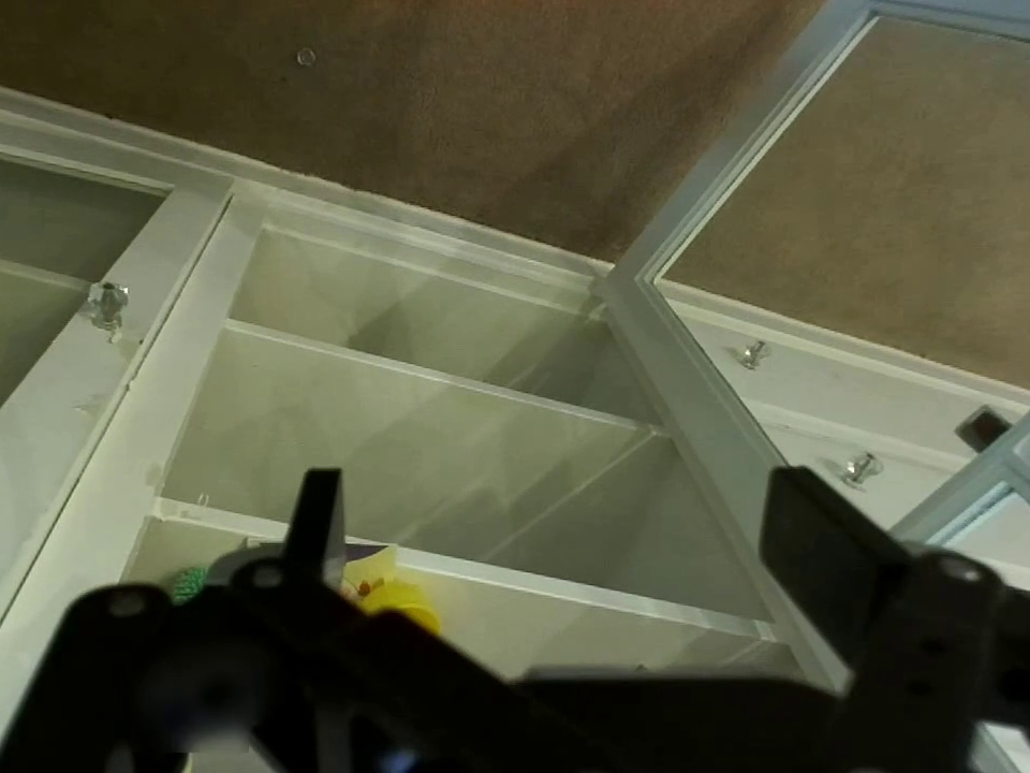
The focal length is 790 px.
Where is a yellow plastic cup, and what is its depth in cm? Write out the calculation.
Location: (398, 592)
Edge pixels: (370, 592), (436, 613)
Span in pixels = √((436 - 370)² + (613 - 592)²) = 69 px
Real span ≈ 5.3 cm
Distance from the camera = focal length · real span / span in pixels = 790 · 5.3 / 69 = 60.7 cm
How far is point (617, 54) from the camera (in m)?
1.025
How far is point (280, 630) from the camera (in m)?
0.104
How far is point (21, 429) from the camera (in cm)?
49.2
